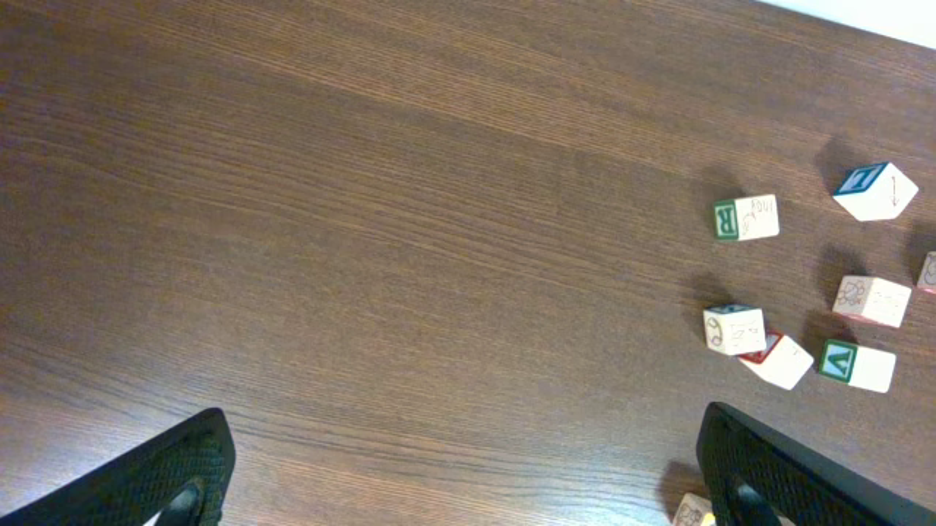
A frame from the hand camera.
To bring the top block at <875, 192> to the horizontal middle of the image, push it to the left.
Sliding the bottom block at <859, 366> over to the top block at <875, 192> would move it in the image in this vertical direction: up.
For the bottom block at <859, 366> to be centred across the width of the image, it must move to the left.
